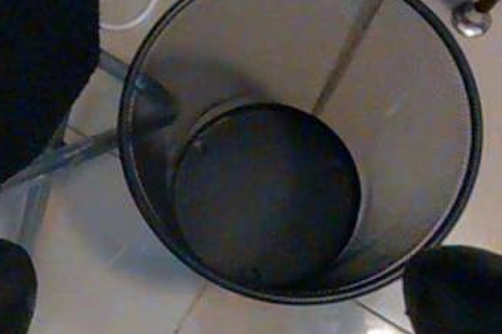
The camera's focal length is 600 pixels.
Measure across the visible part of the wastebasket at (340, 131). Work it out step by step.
Physical size: about 25.5 cm
Edges: (119, 131), (480, 131)
Apparent size = 480 - 119 = 361 px
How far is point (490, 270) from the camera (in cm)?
8.4
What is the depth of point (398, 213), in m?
0.537
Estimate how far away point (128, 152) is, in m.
0.437
